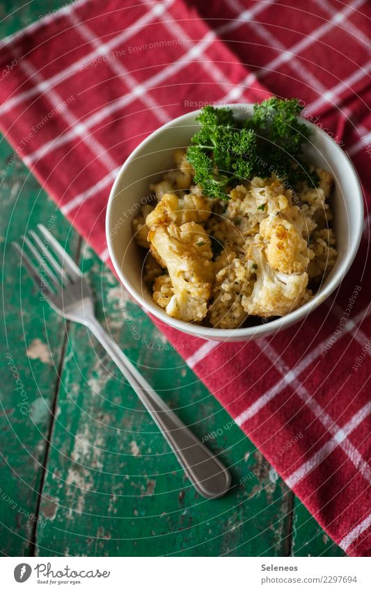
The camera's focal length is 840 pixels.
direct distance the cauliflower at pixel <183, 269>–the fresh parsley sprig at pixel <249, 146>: 7.4 cm
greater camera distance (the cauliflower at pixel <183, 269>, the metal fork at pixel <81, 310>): the metal fork
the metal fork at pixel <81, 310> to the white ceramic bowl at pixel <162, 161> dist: 12.1 cm
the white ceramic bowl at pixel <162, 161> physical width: 13.8 cm
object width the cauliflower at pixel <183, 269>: 3.0 cm
